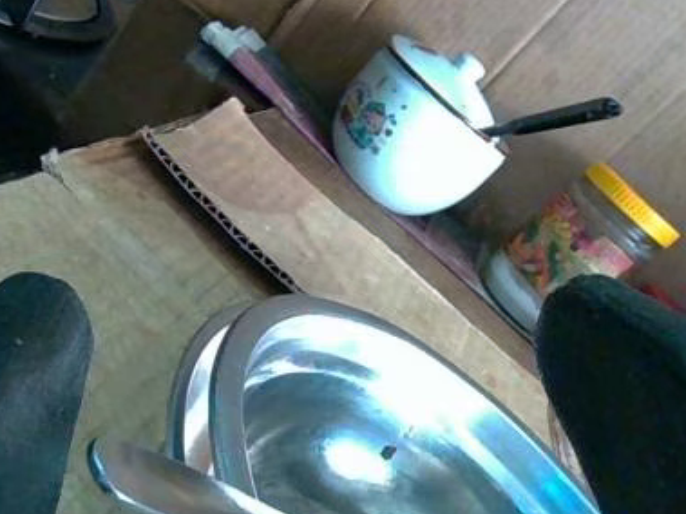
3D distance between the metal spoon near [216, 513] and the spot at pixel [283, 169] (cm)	30.8
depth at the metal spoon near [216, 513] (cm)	10.4
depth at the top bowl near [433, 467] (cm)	22.1
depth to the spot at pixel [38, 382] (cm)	7.4
